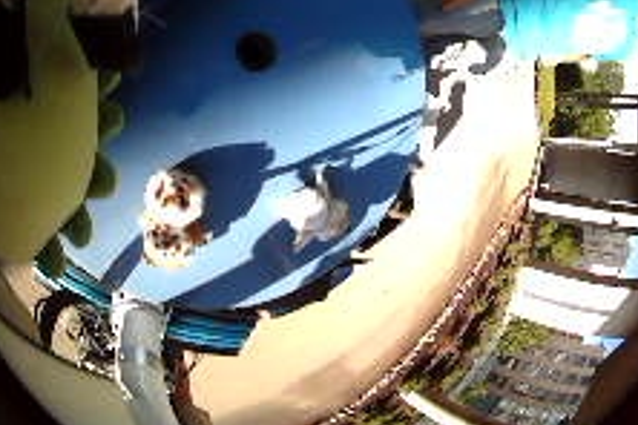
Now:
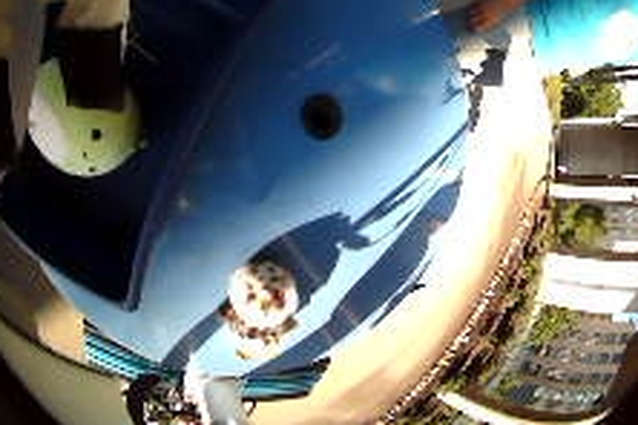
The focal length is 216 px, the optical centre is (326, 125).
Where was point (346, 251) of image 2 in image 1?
[269, 186]
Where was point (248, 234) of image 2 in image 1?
[174, 143]
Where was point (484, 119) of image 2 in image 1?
[462, 118]
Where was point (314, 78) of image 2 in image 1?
[254, 20]
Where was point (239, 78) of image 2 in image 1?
[189, 12]
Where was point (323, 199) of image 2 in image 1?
[249, 126]
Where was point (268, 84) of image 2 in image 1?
[212, 19]
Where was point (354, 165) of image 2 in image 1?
[284, 102]
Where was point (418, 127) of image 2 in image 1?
[360, 84]
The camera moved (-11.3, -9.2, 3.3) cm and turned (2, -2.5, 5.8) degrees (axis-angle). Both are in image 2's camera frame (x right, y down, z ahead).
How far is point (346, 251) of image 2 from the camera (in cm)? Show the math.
Same point in image 1: (269, 186)
Lens distortion: too large to triangulate
Estimated depth ~ 36.1 cm
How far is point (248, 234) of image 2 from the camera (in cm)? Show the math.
Same point in image 1: (174, 143)
Lens distortion: too large to triangulate
Estimated depth ~ 27.6 cm
